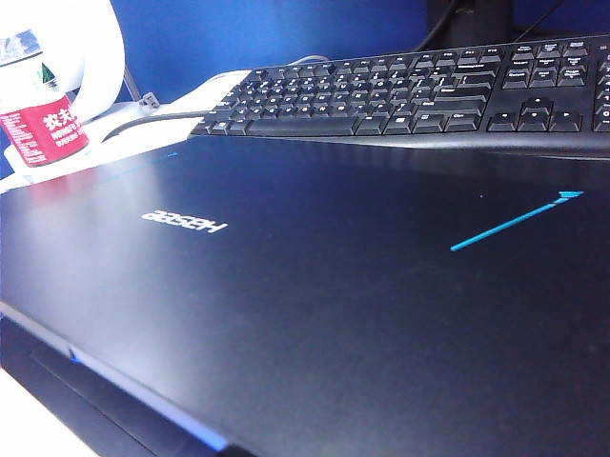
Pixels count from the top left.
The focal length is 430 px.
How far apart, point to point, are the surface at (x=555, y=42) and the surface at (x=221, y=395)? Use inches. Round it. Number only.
16
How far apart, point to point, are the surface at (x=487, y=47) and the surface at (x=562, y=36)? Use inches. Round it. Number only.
4
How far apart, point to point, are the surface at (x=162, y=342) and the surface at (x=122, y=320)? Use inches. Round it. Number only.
1
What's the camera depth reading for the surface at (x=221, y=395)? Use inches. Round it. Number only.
4
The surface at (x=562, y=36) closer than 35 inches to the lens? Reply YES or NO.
YES
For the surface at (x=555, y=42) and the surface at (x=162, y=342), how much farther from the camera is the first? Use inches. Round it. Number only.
9
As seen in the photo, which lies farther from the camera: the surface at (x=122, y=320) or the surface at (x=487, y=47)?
surface at (x=487, y=47)
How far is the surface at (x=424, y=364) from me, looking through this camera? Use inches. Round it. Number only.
4
